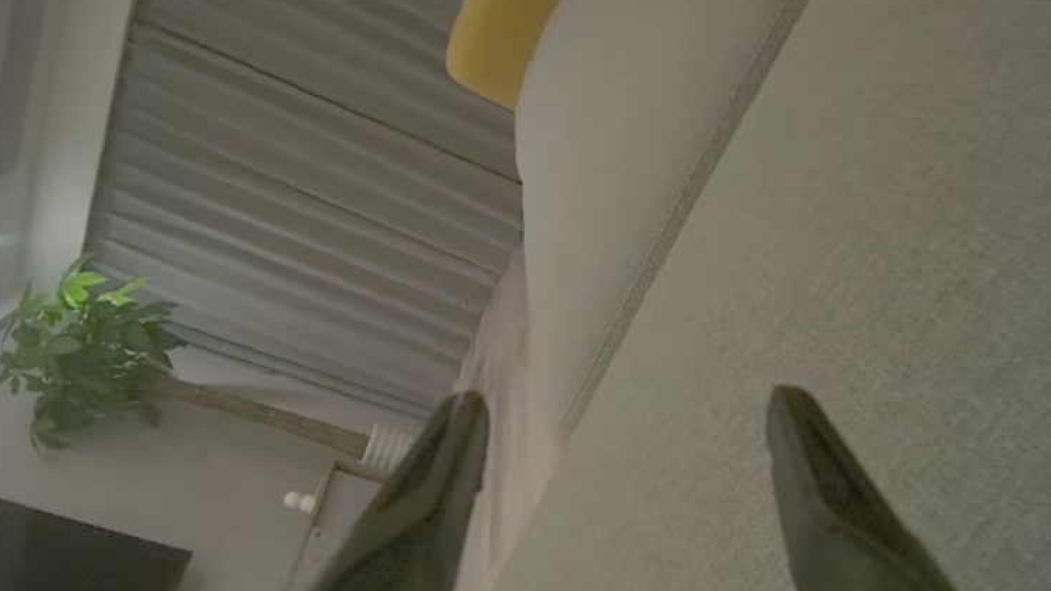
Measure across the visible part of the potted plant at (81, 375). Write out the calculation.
Real size ≈ 77.8 cm
Opposite edges: (57, 449), (112, 283)
Size in the image = sqrt((112 - 57)^2 + (449 - 283)^2) = 175 px
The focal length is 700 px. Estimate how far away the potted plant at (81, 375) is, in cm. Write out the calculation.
Distance = focal length * real size / size in the image = 700 * 77.8 / 175 = 311.2 cm
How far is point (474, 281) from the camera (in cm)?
401.1
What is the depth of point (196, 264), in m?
3.759
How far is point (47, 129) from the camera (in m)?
3.276
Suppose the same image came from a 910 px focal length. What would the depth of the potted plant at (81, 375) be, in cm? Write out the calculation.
Distance = focal length * real size / size in the image = 910 * 77.8 / 175 = 404.6 cm
